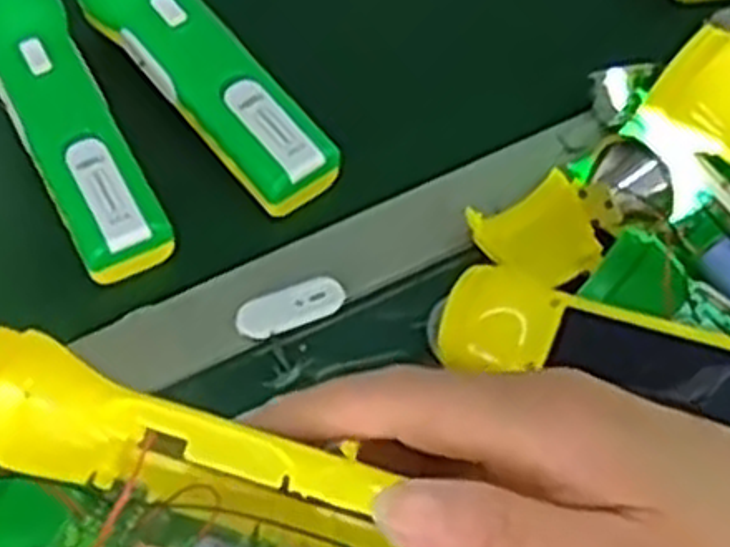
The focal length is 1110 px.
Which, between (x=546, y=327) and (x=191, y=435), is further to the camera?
(x=546, y=327)

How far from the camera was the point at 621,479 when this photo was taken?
0.875ft

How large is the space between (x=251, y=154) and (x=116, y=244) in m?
0.078

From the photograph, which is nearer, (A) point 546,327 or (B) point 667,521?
(B) point 667,521

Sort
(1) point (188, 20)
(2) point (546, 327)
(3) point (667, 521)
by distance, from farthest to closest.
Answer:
(1) point (188, 20) → (2) point (546, 327) → (3) point (667, 521)

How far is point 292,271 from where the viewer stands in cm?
50.9

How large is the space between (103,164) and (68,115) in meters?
0.036

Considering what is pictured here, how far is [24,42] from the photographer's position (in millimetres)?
533

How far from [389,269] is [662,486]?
0.258 metres

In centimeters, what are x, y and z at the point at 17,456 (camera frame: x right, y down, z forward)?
(-9.7, 5.1, 30.0)

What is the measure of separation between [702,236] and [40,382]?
0.317m

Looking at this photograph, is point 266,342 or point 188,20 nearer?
point 266,342

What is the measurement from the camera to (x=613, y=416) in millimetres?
276

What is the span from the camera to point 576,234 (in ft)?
1.648

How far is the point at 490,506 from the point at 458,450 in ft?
0.065

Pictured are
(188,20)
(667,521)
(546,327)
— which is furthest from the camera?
(188,20)

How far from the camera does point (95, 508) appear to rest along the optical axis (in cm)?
29.8

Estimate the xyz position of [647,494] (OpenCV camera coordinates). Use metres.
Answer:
(0.067, 0.053, 0.264)

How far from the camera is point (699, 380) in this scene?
429mm

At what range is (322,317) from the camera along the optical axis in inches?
19.54

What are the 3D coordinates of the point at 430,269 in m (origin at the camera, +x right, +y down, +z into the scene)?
(0.029, -0.001, 0.505)

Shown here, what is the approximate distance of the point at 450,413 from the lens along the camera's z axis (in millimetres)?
279

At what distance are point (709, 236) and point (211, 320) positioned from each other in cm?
21.8
